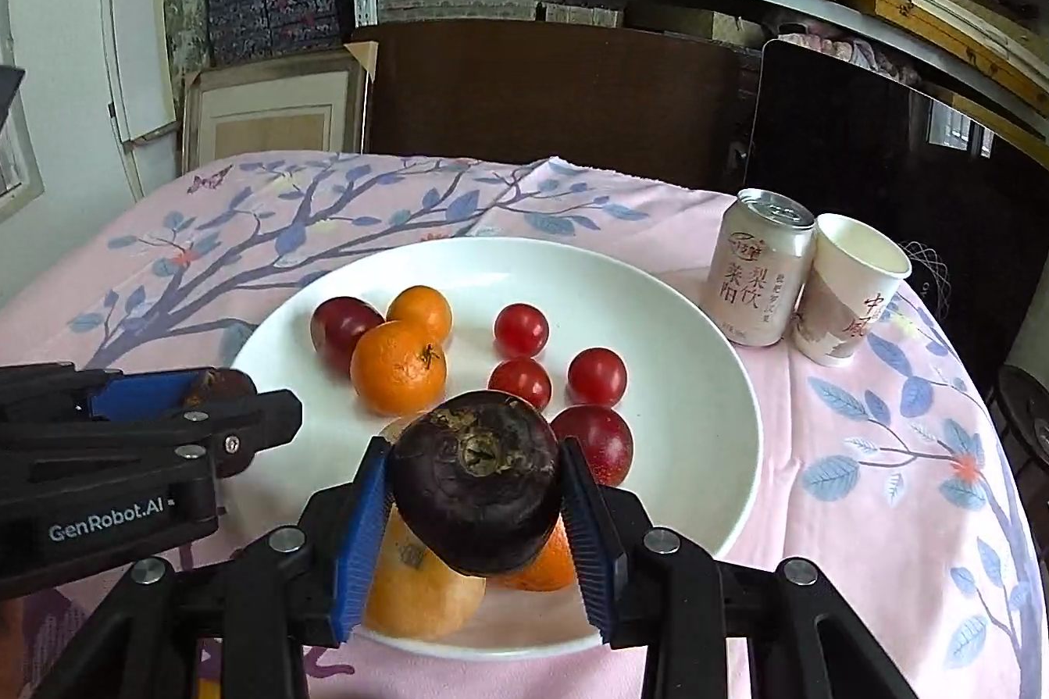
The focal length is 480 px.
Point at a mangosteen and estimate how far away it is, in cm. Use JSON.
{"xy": [471, 471], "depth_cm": 10.7}
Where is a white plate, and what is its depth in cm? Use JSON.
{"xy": [688, 408], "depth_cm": 22.3}
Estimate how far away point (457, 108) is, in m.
1.017
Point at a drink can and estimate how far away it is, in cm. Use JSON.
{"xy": [761, 259], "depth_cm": 24.2}
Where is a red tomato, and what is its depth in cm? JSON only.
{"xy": [597, 372], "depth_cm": 22.3}
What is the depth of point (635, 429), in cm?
22.5
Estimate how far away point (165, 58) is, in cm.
105.3
